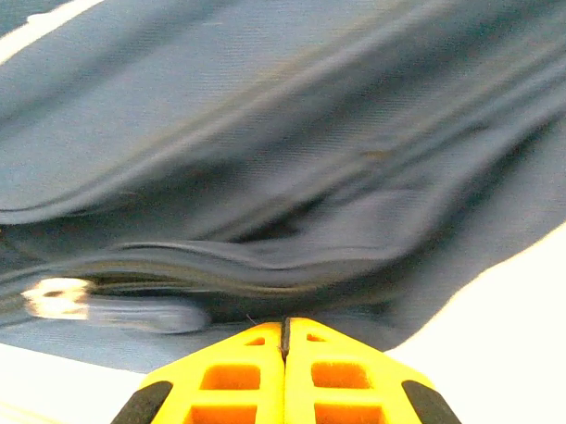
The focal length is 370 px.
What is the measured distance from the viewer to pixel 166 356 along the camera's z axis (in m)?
0.127

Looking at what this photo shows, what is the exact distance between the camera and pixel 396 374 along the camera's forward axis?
0.214ft

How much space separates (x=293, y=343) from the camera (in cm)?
7.7

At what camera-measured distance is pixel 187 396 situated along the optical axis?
6.0 cm

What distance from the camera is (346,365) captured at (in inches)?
2.81

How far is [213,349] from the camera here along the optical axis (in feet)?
0.246

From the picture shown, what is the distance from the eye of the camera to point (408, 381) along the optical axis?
0.207 ft

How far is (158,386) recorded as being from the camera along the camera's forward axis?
0.062 metres

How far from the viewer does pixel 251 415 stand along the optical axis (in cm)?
5.8
